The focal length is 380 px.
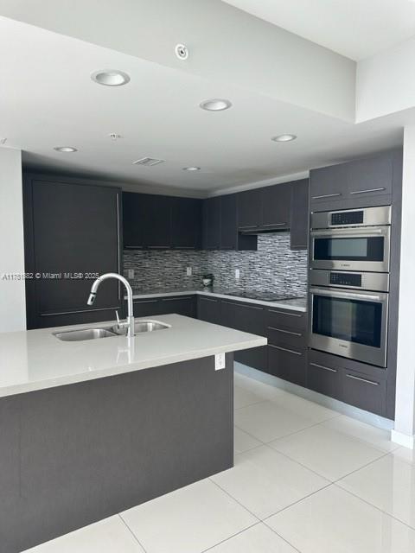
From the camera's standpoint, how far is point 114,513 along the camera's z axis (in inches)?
82.2

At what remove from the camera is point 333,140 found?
3.02m

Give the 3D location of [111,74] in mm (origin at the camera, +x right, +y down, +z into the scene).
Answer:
(-475, -1003, 1874)

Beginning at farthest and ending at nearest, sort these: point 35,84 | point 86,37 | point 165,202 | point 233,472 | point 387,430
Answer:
point 165,202 → point 387,430 → point 233,472 → point 35,84 → point 86,37

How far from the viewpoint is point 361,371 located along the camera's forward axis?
3.17m

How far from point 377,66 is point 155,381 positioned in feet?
8.01

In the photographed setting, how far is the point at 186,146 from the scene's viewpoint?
3.17 metres

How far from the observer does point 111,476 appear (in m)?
2.08

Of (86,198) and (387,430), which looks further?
(86,198)

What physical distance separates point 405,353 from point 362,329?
16.5 inches

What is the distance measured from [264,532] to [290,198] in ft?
10.3

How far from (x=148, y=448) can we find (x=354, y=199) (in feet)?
8.15

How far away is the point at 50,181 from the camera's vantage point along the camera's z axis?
383 centimetres

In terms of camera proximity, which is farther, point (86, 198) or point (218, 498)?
point (86, 198)

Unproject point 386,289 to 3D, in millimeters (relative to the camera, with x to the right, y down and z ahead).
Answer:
(1404, 98, 2951)

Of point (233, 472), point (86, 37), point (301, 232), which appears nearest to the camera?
point (86, 37)

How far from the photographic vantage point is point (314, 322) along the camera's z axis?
3582mm

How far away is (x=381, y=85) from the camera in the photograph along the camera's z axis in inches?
96.1

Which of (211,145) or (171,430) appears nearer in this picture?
(171,430)

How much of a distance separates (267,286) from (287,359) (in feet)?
4.17

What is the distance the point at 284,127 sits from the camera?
2.68m

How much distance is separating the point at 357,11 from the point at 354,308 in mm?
2127

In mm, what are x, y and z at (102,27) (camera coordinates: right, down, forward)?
(-452, -1073, 1623)
